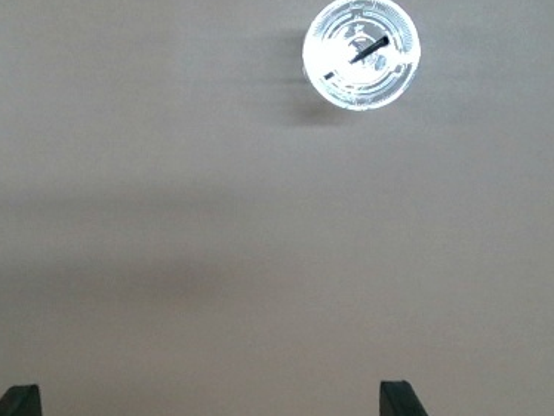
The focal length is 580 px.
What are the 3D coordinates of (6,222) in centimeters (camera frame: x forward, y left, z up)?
(64.8, 31.3, -1.7)

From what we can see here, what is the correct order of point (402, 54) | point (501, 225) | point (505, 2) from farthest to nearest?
point (501, 225)
point (505, 2)
point (402, 54)

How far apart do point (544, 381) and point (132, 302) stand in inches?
19.11

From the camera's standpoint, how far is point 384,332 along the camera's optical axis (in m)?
0.67

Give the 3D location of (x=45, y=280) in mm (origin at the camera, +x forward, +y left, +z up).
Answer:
(661, 271, -85)

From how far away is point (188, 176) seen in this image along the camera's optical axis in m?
0.64

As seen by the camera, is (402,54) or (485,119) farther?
(485,119)

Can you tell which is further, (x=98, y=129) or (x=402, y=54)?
(x=98, y=129)

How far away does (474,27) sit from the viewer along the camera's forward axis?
0.61 m

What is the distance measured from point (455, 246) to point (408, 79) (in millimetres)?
240

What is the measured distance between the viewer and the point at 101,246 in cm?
65.4

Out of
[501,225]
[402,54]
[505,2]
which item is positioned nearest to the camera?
[402,54]

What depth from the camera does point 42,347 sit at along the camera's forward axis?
674 millimetres

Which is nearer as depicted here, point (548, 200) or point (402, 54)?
point (402, 54)

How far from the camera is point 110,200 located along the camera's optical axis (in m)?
0.65

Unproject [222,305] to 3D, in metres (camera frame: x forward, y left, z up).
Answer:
(0.666, 0.063, -0.112)

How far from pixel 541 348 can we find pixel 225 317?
364 mm

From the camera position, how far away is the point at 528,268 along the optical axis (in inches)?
25.98

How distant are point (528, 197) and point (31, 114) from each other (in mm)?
561

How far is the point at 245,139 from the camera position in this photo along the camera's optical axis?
0.63 meters

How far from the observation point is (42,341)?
0.67 meters

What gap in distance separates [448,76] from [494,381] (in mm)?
355

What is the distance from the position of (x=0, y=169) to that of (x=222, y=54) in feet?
0.94
